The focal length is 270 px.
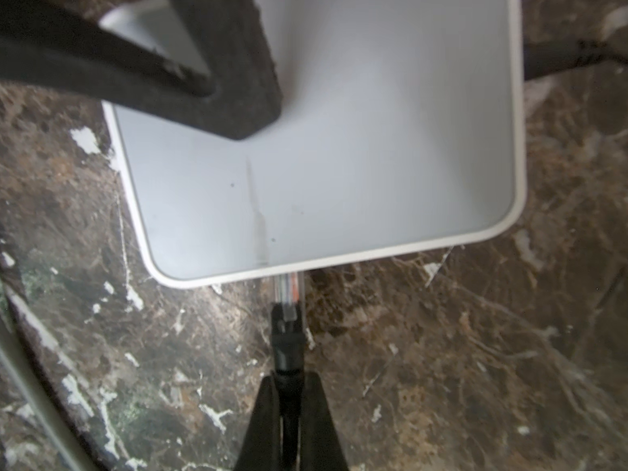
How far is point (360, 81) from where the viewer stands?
0.069m

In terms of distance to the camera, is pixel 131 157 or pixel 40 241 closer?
pixel 131 157

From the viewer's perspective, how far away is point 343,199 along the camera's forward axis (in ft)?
0.242

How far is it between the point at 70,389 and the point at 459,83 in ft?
0.575

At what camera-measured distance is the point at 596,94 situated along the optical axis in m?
0.091

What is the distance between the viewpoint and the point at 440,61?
0.069 metres

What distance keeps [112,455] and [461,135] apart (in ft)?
0.585

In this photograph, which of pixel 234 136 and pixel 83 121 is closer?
pixel 234 136

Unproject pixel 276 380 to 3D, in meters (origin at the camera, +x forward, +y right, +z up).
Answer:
(0.084, -0.012, -0.042)

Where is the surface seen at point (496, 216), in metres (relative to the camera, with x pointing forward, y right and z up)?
(0.075, 0.047, 0.005)

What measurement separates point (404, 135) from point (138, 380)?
0.131 m

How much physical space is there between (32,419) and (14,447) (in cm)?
1.9

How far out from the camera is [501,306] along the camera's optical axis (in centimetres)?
10.3

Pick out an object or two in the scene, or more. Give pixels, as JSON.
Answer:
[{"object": "plug", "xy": [286, 326]}]

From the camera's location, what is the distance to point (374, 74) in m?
0.069

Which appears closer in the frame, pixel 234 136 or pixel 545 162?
pixel 234 136

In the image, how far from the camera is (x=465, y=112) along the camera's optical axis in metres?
0.071

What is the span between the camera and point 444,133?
71 millimetres
